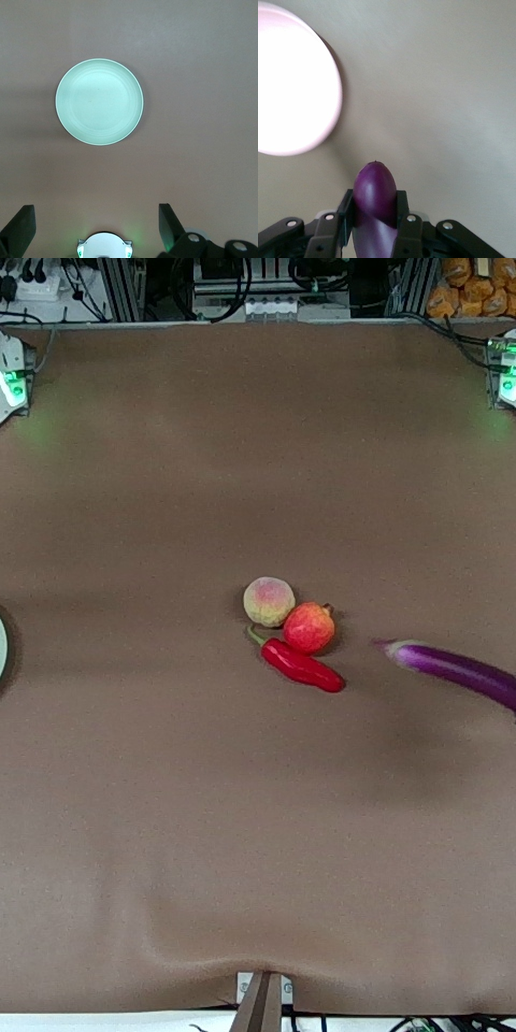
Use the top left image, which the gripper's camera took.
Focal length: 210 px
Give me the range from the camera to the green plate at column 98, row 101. 0.556 meters
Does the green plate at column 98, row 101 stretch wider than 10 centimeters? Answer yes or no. Yes
